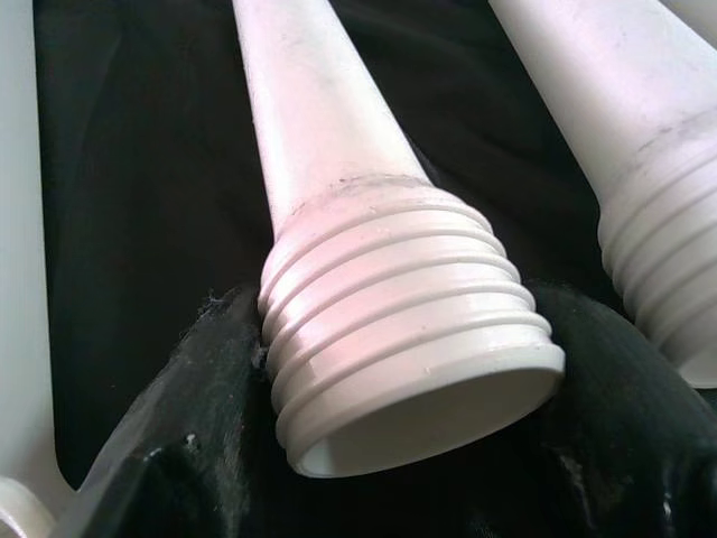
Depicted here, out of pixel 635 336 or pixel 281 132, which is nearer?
pixel 635 336

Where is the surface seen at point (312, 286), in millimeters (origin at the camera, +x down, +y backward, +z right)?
(4, -67, -7)

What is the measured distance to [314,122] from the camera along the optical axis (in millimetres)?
91

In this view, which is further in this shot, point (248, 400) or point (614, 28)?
point (614, 28)

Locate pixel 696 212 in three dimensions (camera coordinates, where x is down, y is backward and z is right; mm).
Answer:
(-7, -67, 50)

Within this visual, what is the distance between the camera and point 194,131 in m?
0.14

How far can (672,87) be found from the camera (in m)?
0.08

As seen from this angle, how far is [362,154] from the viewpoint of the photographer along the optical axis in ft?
0.27

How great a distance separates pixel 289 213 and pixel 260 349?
0.97 inches

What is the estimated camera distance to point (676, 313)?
0.07 m

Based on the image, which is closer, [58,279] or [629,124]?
[629,124]

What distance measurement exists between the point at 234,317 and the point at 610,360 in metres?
0.06

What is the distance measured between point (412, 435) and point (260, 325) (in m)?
0.03

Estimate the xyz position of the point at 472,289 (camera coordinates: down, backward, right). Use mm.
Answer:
(4, -62, 15)

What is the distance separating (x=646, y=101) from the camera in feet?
0.27

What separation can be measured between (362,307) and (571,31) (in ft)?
0.28

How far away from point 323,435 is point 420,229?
0.03m

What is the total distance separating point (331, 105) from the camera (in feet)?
0.30

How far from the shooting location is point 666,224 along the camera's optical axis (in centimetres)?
7.1

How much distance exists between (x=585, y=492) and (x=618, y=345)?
0.02 meters

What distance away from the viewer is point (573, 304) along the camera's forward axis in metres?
0.07
